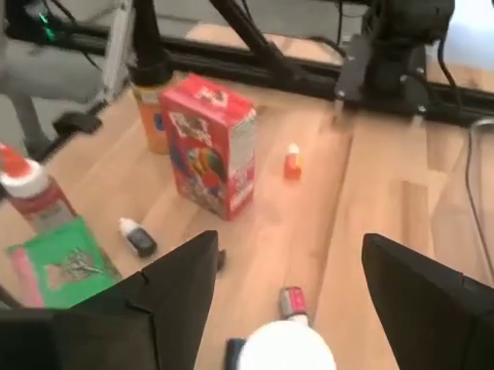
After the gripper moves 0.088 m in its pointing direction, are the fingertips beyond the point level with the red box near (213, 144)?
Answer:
No
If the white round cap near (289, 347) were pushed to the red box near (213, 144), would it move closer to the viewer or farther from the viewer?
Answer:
Farther
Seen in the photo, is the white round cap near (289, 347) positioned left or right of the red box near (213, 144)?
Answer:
Right
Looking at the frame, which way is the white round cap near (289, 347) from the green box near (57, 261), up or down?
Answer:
Down
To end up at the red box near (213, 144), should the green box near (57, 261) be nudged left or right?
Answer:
Right
